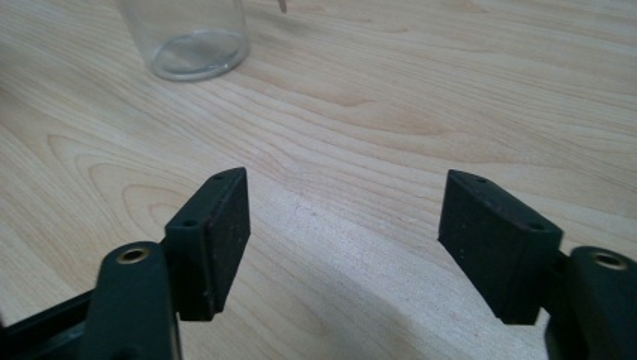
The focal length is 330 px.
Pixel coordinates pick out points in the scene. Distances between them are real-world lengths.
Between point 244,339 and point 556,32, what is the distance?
30.4cm

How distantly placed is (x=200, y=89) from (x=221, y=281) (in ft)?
0.584

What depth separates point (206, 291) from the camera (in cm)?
7.1

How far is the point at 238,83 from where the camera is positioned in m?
0.224

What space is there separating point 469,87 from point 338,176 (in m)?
0.114

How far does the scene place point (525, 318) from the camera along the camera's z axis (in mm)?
73

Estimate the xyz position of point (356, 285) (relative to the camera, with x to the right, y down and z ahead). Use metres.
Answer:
(0.016, 0.043, 0.133)

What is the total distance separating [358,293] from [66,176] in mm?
167

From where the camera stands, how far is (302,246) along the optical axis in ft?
0.475

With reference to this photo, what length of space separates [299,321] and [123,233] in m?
0.093

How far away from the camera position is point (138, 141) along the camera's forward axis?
19.1 centimetres

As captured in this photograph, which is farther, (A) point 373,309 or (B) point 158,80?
(B) point 158,80

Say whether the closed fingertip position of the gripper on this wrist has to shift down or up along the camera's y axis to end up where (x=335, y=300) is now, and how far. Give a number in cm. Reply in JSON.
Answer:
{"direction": "down", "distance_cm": 4.1}

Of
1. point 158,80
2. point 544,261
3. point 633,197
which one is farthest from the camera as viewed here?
point 158,80

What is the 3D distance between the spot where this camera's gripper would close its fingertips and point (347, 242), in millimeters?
40

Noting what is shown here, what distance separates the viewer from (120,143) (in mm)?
191

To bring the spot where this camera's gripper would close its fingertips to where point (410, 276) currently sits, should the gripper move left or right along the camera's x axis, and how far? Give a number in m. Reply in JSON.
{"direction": "right", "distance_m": 0.029}

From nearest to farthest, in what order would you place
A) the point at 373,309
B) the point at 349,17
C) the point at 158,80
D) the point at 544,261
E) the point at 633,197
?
the point at 544,261 < the point at 373,309 < the point at 633,197 < the point at 158,80 < the point at 349,17

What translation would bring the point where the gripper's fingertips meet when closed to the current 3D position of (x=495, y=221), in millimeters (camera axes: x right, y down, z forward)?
(33, 3, -36)

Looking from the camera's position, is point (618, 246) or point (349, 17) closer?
point (618, 246)

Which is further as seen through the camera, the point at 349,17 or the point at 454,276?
the point at 349,17

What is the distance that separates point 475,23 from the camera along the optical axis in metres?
0.264

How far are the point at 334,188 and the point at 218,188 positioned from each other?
86 millimetres

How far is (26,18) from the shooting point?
0.301 meters

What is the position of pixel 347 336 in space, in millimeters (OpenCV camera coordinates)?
(11, 58, 121)

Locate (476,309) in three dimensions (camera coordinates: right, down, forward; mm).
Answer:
(61, 50, 125)

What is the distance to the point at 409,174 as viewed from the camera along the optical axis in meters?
0.168
